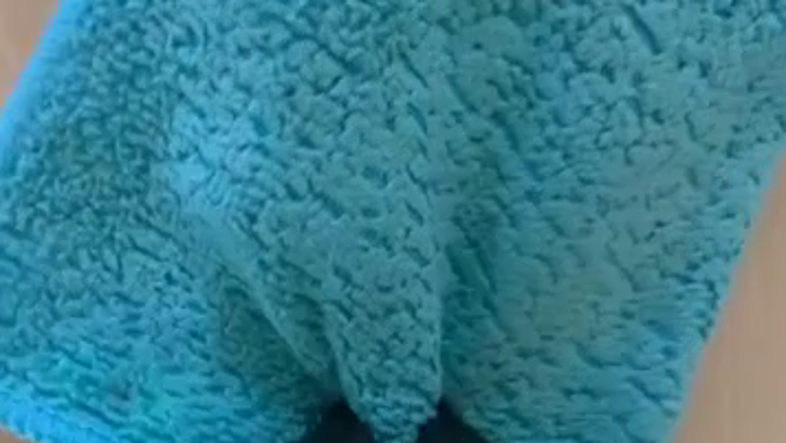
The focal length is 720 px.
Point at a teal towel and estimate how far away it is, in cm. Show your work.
Pixel: (454, 199)
Edges: (41, 45), (704, 341)
Apparent size = √((704 - 41)² + (341 - 45)²) = 726 px
Physical size ≈ 9.6 cm
Depth = focal length · physical size / apparent size = 720 · 9.6 / 726 = 9.5 cm
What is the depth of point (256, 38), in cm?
8.9
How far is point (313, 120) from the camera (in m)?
0.090
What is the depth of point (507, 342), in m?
0.098
